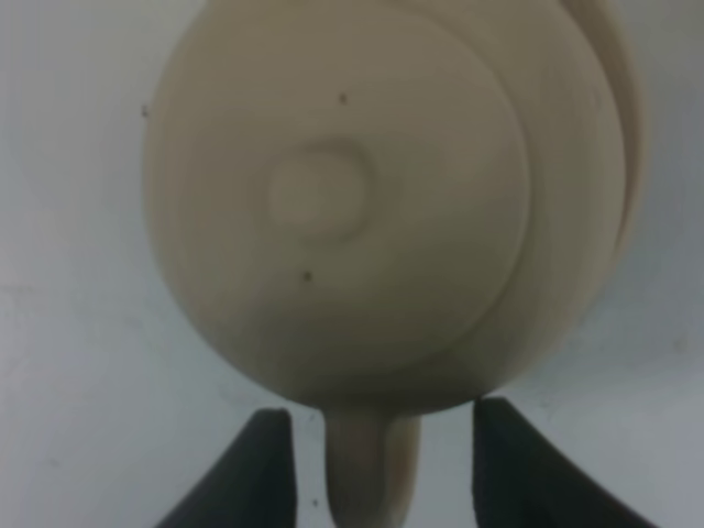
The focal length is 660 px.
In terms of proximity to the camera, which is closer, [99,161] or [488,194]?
[488,194]

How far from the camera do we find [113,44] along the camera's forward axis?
6.91 inches

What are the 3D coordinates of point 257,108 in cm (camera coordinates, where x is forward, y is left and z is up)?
(10.4, 1.4, 2.5)

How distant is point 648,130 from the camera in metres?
0.150

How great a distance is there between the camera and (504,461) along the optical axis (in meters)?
0.096

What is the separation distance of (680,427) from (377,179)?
0.108 m

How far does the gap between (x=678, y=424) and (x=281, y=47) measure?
128 mm

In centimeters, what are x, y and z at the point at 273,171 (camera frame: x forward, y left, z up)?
(10.4, 1.2, 1.5)

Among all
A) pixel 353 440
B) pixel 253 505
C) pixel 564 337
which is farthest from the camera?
pixel 564 337

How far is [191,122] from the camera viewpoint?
10.8 cm

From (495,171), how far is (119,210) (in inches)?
4.74

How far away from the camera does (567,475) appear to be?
0.291 ft

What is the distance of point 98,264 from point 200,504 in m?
0.121

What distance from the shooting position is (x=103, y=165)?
0.184 meters

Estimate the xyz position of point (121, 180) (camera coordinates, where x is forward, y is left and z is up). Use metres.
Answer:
(0.184, 0.063, 0.024)

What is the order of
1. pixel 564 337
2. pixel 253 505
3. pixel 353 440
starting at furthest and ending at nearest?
pixel 564 337 → pixel 353 440 → pixel 253 505

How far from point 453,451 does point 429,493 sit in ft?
0.046

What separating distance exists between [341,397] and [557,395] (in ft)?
0.245

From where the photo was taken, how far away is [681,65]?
0.146 meters

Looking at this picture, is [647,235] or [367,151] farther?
[647,235]

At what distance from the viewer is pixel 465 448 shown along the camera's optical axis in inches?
6.87

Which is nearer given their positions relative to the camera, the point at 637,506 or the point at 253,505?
the point at 253,505

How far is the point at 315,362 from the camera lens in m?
0.111
